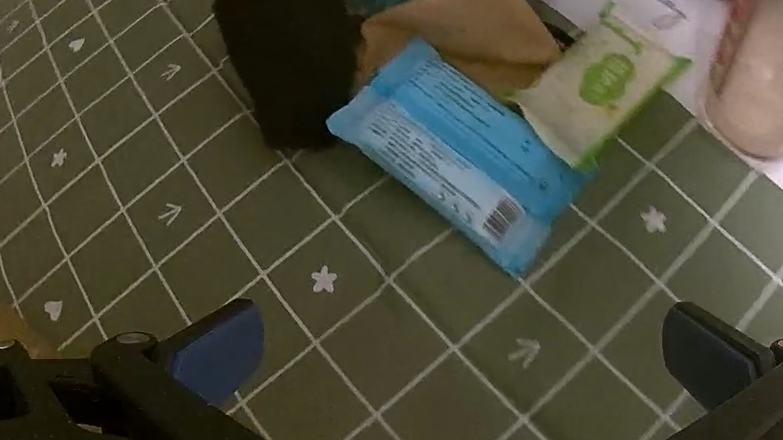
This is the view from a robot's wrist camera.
In normalised coordinates running from -1 at the left edge to +1 at the right edge, is the small green-and-white wipes pack @ <585, 97>'s horizontal coordinate negative or positive? positive
Pushing the blue wipes pack @ <421, 119> in a straight line until it touches the small green-and-white wipes pack @ <585, 97>: which way does the blue wipes pack @ <421, 119> travel in the camera's view, right or left? right
